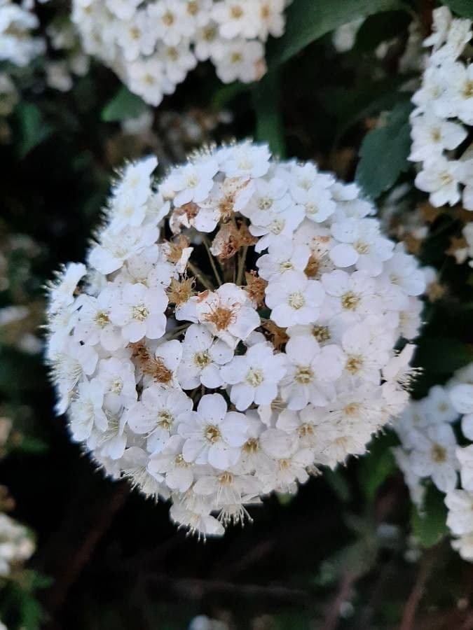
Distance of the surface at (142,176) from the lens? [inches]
5.3 inches
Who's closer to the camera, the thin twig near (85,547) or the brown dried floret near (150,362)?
The brown dried floret
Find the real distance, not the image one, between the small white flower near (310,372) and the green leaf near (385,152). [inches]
1.6 inches
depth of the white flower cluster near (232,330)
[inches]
4.5 inches
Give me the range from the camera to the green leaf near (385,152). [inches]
5.5 inches
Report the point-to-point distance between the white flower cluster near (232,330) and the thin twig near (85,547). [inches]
3.5 inches
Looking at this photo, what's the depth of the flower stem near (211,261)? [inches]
5.0 inches
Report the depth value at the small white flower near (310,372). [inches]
4.5 inches
